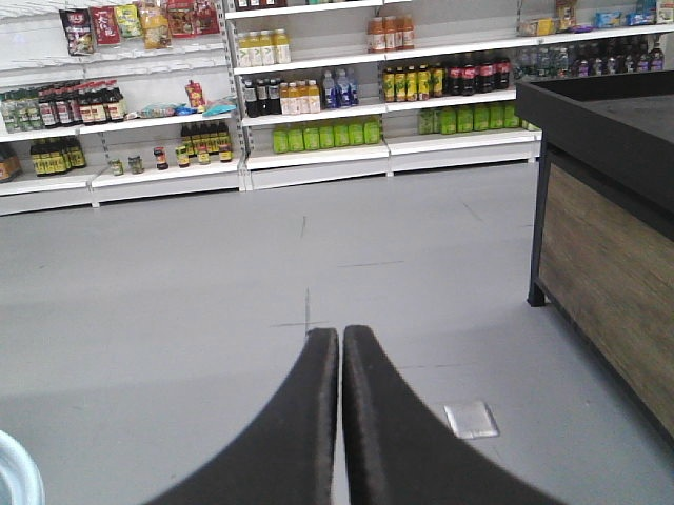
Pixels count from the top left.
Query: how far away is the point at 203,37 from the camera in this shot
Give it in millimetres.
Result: I'd estimate 3306 millimetres.
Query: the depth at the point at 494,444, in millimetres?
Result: Depth: 1300 millimetres.
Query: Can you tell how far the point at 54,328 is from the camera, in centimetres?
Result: The depth is 199.4 centimetres.
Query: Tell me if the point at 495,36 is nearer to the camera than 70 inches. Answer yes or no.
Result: no
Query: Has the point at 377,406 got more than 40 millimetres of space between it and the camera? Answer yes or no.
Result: yes
